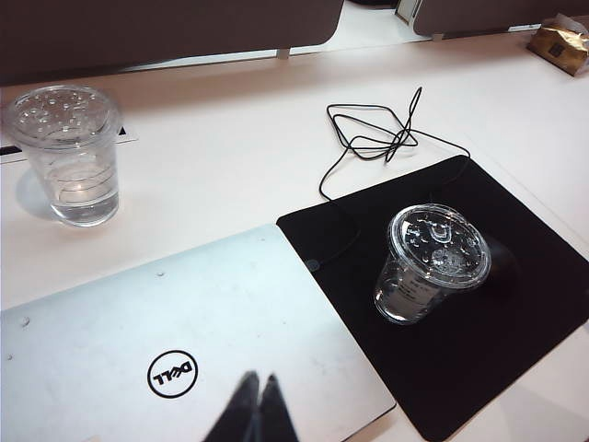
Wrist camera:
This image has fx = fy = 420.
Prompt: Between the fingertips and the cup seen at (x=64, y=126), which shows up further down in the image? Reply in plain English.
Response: The fingertips are further down in the image.

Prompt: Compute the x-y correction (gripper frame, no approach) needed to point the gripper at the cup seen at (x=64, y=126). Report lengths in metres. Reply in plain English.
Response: The in-plane displacement from the gripper axis to the cup seen at (x=64, y=126) amounts to 0.204 m left and 0.027 m down.

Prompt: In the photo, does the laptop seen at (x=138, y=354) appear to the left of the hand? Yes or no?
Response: yes

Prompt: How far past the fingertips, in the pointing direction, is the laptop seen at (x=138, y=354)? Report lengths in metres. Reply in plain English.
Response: Along the tool axis, the laptop seen at (x=138, y=354) sits beyond the tool tip by 0.192 m.

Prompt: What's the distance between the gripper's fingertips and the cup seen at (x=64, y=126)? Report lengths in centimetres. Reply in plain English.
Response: The separation between the fingertips and the cup seen at (x=64, y=126) measures 36.4 cm.

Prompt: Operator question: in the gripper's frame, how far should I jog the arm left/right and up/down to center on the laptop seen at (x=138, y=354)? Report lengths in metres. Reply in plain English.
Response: The in-plane displacement from the gripper axis to the laptop seen at (x=138, y=354) amounts to 0.132 m left and 0.192 m down.

